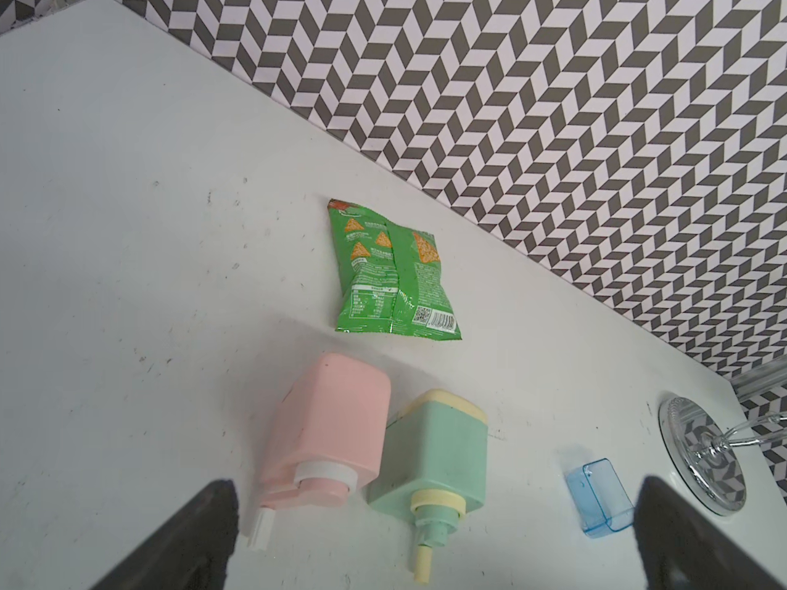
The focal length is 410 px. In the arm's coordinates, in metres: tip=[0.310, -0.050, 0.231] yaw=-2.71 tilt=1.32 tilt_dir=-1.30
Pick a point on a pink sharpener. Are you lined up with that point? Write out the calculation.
Pink sharpener: at (331, 433)
Spot straight below the gripper: below the picture
Gap right in the picture ~ 0.033 m
Gap up in the picture ~ 0.070 m
Picture right, in the arm's axes = (cos(yaw), sin(yaw)) = (cos(-2.71), sin(-2.71)) = (-0.908, -0.418)
Picture up, in the arm's axes = (-sin(yaw), cos(yaw)) = (0.418, -0.908)
Move = gap right * picture right + gap up * picture up = 0.033 * (-0.908, -0.418) + 0.070 * (0.418, -0.908) = (-0.001, -0.077) m
Goal = tip + move = (0.310, -0.050) + (-0.001, -0.077) = (0.309, -0.127) m
Length of the move = sqrt((-0.001)**2 + (-0.077)**2) = 0.077 m
Lined up (within 0.02 m)? 0.077 >= 0.02, so no
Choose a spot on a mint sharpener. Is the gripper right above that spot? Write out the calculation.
Mint sharpener: at (433, 452)
Spot straight below the gripper: below the picture
Gap right in the picture ~ 0.105 m
Gap up in the picture ~ 0.076 m
Picture right, in the arm's axes = (cos(yaw), sin(yaw)) = (cos(-2.71), sin(-2.71)) = (-0.908, -0.418)
Picture up, in the arm's axes = (-sin(yaw), cos(yaw)) = (0.418, -0.908)
Move = gap right * picture right + gap up * picture up = 0.105 * (-0.908, -0.418) + 0.076 * (0.418, -0.908) = (-0.064, -0.113) m
Goal = tip + move = (0.310, -0.050) + (-0.064, -0.113) = (0.246, -0.163) m
Length of the move = sqrt((-0.064)**2 + (-0.113)**2) = 0.130 m
Lined up (within 0.02 m)? 0.130 >= 0.02, so no
